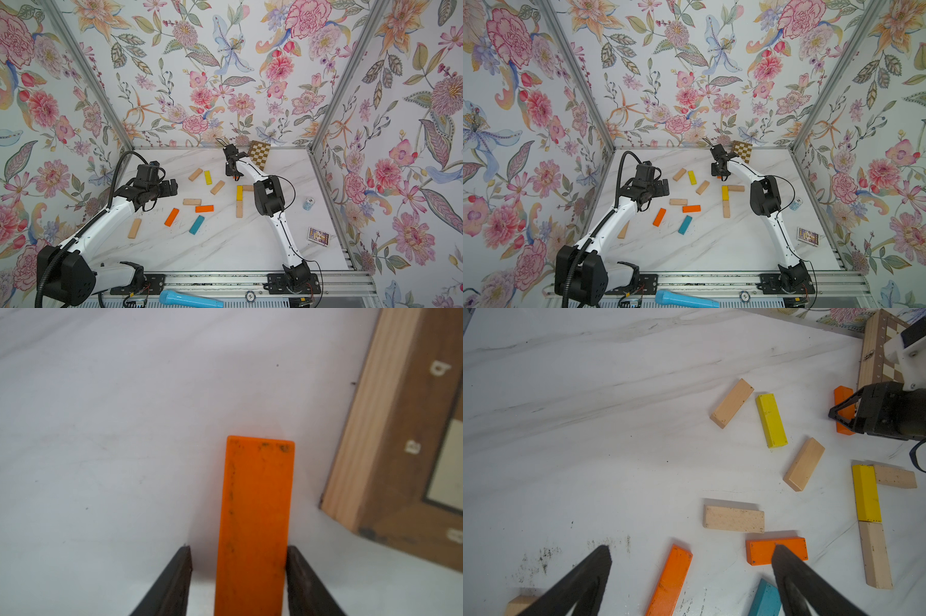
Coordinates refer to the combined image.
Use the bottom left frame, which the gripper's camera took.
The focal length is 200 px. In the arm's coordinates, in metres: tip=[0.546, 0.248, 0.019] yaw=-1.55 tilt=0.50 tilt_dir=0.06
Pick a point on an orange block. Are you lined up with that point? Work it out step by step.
Orange block: pixel (254, 522)
Spot straight below the gripper: (236, 560)
Offset right in the image ≈ 0.007 m
Offset up in the image ≈ 0.022 m
Image right, in the arm's axes = (cos(yaw), sin(yaw)) = (cos(-1.55), sin(-1.55)) = (0.021, -1.000)
Image up, in the arm's axes = (-sin(yaw), cos(yaw)) = (1.000, 0.021)
Move = offset right × image right + offset up × image up = 0.007 × (0.021, -1.000) + 0.022 × (1.000, 0.021) = (0.022, -0.007) m
Target = tip + move = (0.546, 0.248) + (0.022, -0.007) = (0.568, 0.241) m
Distance to move = √(0.022² + (-0.007)²) = 0.023 m
Lined up (within 0.02 m)? 0.023 ≥ 0.02, so no
